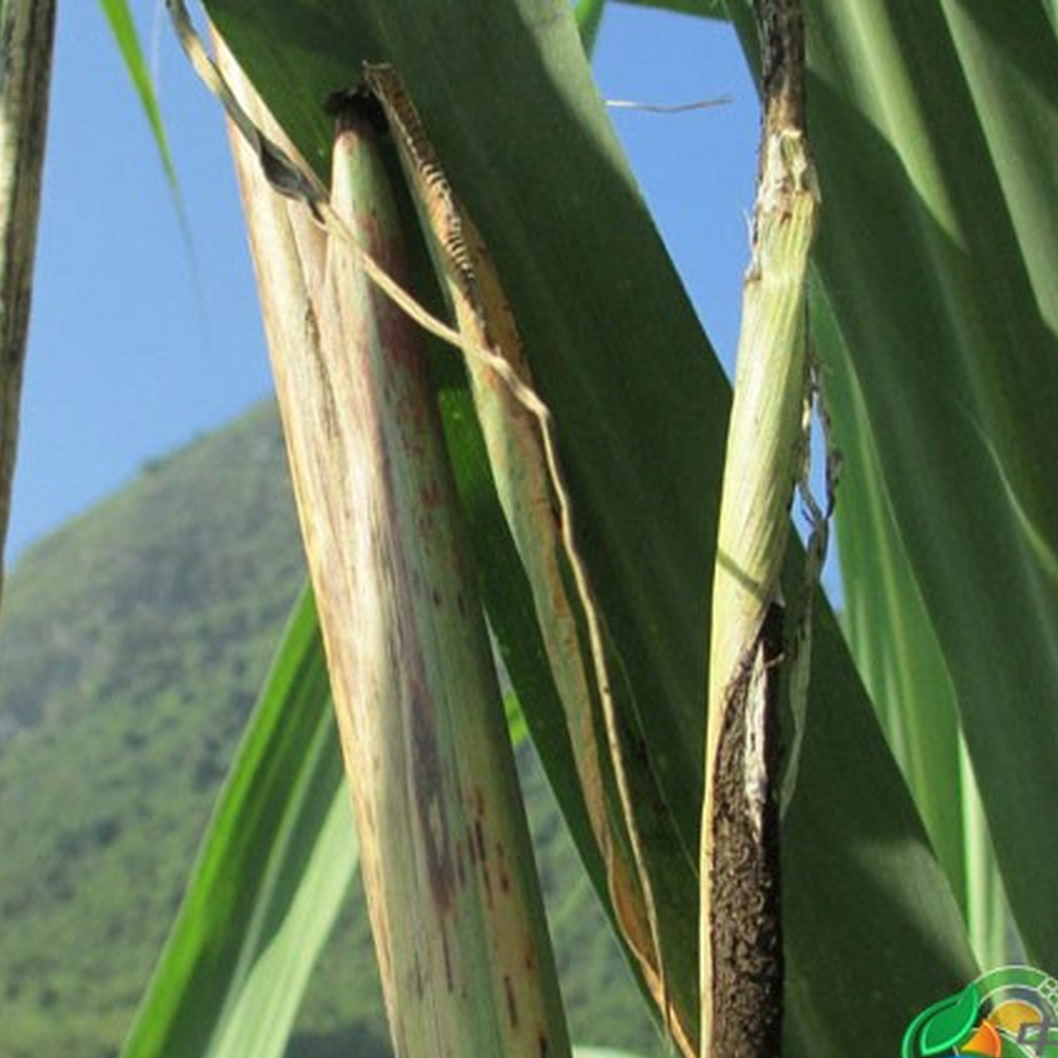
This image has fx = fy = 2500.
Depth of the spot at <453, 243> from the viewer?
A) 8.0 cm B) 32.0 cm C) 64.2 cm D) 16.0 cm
C) 64.2 cm
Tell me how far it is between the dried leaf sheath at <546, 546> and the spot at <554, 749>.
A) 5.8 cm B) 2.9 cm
A) 5.8 cm
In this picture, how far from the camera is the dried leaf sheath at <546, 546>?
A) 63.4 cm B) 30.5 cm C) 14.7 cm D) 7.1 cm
A) 63.4 cm
